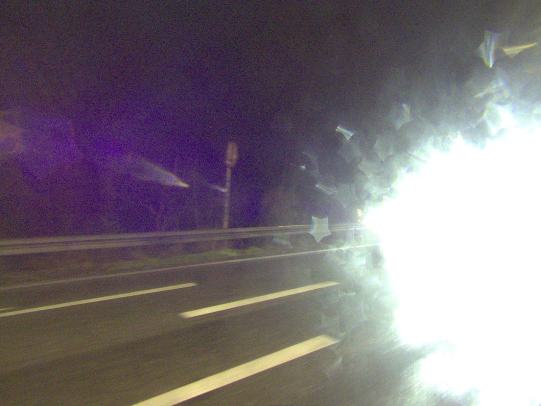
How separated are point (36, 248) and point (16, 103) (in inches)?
351

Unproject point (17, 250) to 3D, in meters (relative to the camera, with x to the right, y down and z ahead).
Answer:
(-4.85, 0.87, 6.61)

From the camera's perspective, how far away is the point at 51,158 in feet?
43.3

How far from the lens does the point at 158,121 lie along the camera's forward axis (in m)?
12.7

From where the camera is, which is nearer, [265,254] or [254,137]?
[265,254]

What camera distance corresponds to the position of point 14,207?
1081 cm

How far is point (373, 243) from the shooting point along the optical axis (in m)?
12.5

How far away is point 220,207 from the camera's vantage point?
1710 cm

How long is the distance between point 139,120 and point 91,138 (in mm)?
5728

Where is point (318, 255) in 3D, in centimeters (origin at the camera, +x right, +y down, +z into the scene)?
(144, 150, 1003)

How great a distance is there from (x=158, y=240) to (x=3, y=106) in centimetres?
888

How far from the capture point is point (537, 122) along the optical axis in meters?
31.2

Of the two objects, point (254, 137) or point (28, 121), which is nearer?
point (28, 121)

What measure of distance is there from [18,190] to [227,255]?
714 cm

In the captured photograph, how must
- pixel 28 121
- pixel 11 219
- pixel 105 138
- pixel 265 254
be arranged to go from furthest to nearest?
pixel 105 138
pixel 28 121
pixel 11 219
pixel 265 254

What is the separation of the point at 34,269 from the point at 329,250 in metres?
7.92

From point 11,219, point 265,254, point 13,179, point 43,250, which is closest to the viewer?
point 43,250

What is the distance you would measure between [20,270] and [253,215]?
51.5 feet

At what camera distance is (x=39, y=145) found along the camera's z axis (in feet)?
43.1

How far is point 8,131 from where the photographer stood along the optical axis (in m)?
13.0

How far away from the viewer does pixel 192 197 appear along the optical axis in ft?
45.5

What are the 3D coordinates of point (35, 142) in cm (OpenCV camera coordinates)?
(-887, -219, 1301)

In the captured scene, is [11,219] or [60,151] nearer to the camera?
[11,219]
